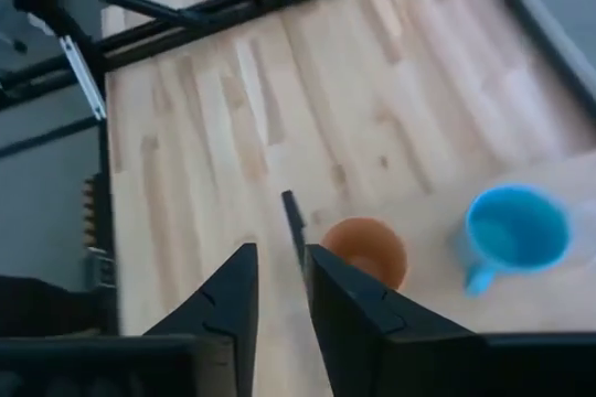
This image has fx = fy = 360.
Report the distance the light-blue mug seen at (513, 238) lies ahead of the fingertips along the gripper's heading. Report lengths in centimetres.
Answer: 27.7 centimetres.
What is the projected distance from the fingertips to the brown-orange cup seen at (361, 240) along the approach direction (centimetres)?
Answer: 23.9 centimetres.
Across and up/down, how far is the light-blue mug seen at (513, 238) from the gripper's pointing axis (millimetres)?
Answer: 289 millimetres right; 136 millimetres down.
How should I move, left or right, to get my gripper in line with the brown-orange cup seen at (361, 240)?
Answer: Right.
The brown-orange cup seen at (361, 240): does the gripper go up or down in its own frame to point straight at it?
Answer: Down.
